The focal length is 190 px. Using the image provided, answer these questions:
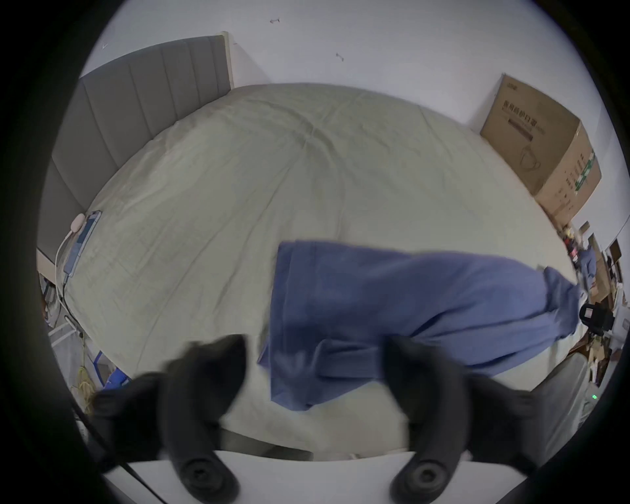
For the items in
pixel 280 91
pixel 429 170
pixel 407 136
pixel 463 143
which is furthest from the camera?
pixel 280 91

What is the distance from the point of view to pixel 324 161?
0.266 m

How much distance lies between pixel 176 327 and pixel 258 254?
109 millimetres

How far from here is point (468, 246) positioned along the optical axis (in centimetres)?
20.6

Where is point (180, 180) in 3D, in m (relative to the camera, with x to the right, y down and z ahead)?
(-0.221, -0.119, 0.239)

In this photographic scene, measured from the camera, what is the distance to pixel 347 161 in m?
0.270

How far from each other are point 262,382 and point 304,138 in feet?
1.191

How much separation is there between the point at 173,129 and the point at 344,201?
59.8cm

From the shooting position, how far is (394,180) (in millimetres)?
256

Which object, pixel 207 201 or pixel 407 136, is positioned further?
pixel 407 136

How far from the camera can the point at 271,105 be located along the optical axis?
42.6 centimetres

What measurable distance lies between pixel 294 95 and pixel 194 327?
0.723m

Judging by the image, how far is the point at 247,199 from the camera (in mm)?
216

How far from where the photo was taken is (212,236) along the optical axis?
18.6 cm

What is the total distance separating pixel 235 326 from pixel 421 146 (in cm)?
48.2

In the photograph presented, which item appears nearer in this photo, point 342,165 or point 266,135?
point 342,165

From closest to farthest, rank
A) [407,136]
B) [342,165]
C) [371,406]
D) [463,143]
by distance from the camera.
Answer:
[371,406] < [342,165] < [407,136] < [463,143]

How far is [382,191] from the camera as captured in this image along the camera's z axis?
0.790 feet

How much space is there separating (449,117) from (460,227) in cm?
102.1

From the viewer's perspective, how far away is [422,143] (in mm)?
350

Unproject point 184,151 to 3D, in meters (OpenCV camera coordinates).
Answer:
(-0.277, -0.213, 0.291)

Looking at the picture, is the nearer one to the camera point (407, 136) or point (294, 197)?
point (294, 197)

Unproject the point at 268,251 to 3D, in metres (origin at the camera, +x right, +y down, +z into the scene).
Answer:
(-0.047, -0.001, 0.180)
